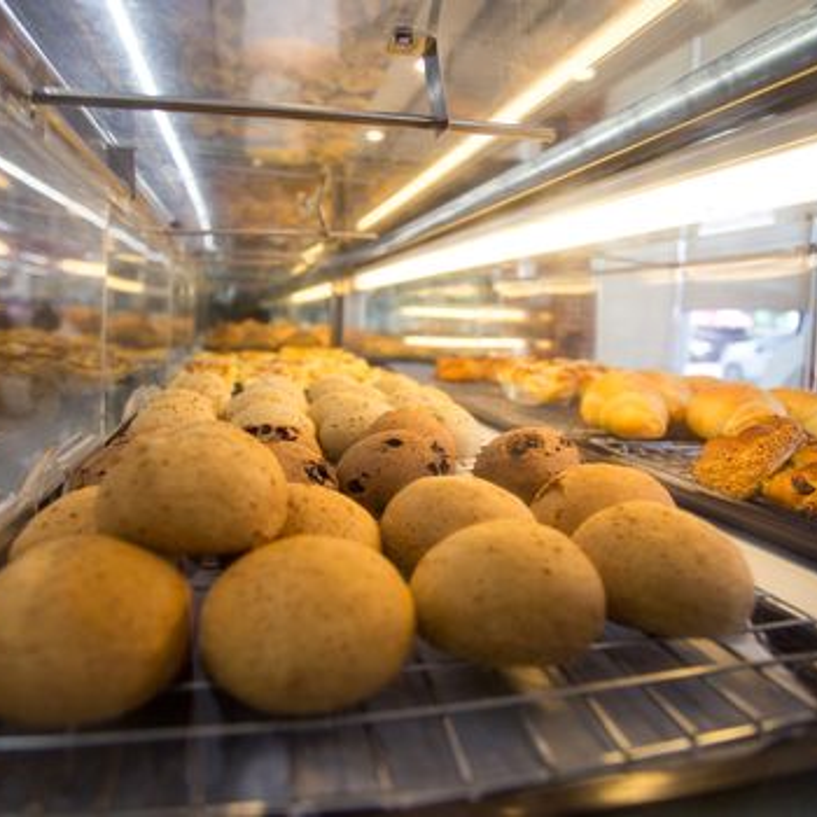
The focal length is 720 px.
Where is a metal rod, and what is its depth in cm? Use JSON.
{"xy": [283, 113], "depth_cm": 54.9}
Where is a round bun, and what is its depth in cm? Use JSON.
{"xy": [73, 633], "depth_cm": 29.8}
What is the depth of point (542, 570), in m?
0.331
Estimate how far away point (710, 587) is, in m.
0.347
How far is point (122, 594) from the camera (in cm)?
31.1
